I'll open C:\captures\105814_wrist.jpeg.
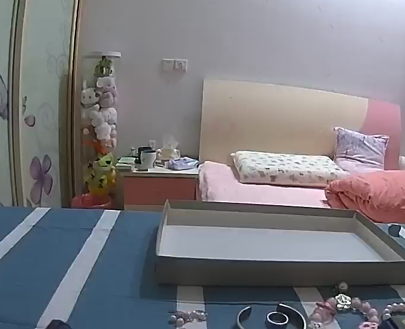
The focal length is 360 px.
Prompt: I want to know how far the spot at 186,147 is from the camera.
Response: It's roughly 2.48 metres from the lens.

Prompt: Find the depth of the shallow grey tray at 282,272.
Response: Somewhere near 0.38 metres.

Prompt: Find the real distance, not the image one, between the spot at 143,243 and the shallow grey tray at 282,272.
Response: It's about 0.20 metres.

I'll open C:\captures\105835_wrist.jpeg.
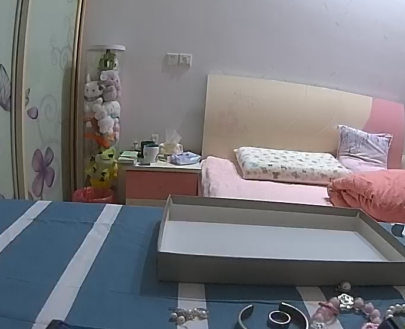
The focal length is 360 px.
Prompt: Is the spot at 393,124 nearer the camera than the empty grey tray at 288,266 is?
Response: no

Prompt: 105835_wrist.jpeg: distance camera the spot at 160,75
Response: That's 2.38 metres.

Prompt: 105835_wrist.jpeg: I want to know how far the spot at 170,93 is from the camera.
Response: Roughly 2.41 metres.

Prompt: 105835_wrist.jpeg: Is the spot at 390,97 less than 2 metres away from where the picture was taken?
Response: no

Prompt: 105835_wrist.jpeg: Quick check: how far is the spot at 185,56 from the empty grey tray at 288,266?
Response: Around 2.18 metres.

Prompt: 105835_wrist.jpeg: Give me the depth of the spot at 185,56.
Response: The spot at 185,56 sits about 2.37 metres away.

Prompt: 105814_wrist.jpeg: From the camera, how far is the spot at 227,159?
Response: Roughly 2.43 metres from the viewpoint.

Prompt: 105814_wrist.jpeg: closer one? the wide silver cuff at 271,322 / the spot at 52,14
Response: Pretty sure it's the wide silver cuff at 271,322.

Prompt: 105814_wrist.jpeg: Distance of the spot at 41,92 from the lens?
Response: 1.82 metres, roughly.

